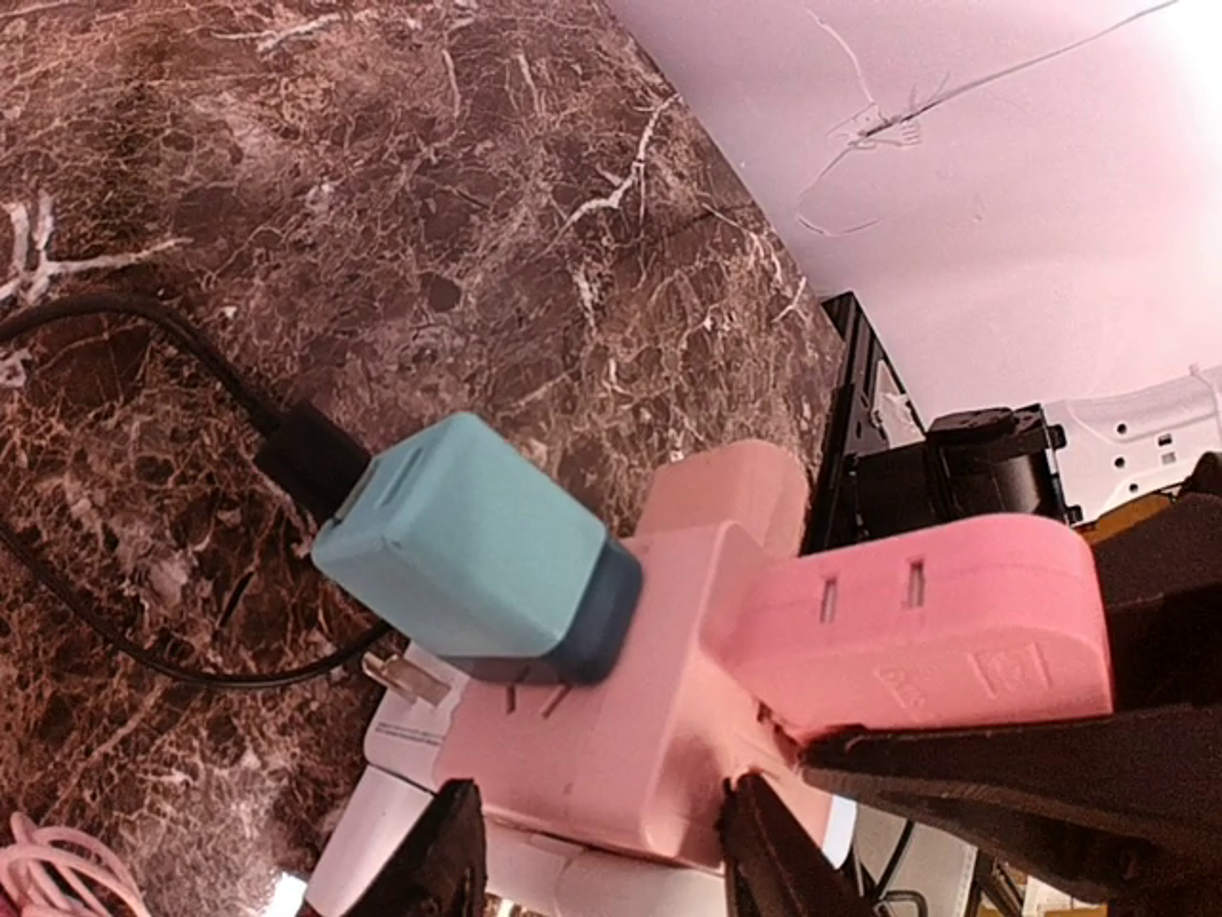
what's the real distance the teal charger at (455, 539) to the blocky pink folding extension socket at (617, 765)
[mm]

41 mm

